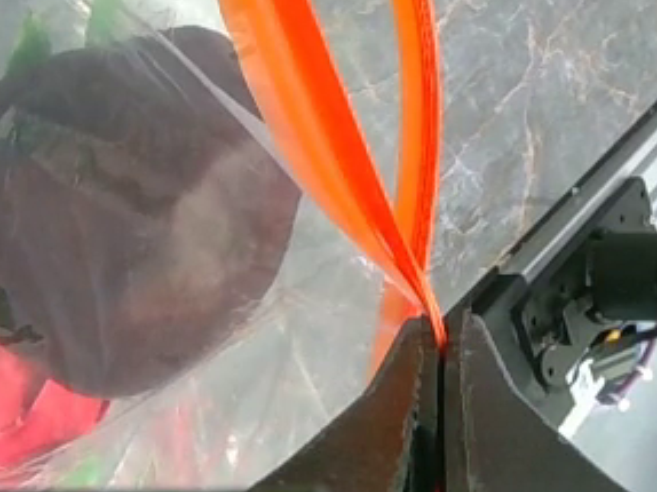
- Tell me the distance from the viewpoint to pixel <81, 74>.
- About 35.9 cm
- Say which is nearer to the lens: pixel <648, 211> or pixel <511, 305>.
- Pixel <511, 305>
- What is the depth value of pixel <605, 159>?
- About 67.9 cm
- I'm checking: pixel <621, 177> further than 28 cm from the camera?
- Yes
- Give an estimate of the distance between pixel <511, 305> and pixel <81, 74>.
- About 30.8 cm
- Give me the range from the camera to pixel <172, 10>.
- About 38.7 cm
- Please tell me the depth of pixel <472, 298> as seen from the camera.
- About 54.5 cm
